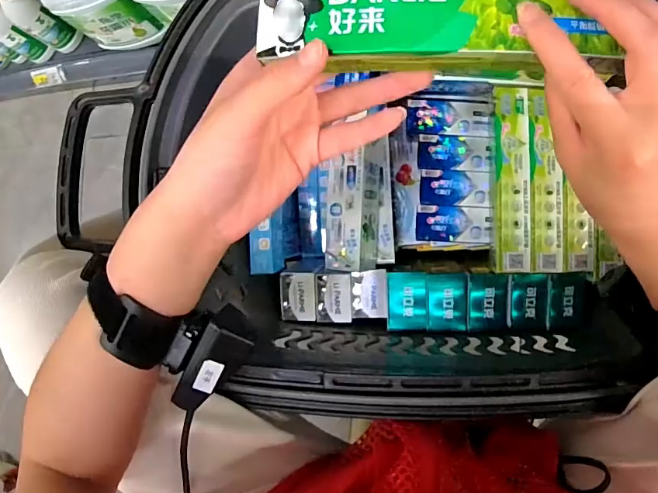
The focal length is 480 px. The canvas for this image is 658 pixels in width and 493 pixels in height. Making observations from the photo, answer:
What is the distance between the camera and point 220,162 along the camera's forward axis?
21.2 centimetres

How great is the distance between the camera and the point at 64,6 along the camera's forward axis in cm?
54.0

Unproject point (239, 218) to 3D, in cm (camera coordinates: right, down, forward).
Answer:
(-4.6, -1.3, 24.3)

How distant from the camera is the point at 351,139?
23.5 centimetres

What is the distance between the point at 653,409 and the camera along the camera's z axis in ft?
0.938

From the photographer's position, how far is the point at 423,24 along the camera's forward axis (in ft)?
0.615

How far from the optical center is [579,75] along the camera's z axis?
0.544 feet

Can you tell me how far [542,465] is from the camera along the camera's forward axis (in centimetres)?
32.9

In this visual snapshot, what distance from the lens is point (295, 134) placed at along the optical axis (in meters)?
0.248

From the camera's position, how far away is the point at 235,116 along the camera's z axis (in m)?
0.201
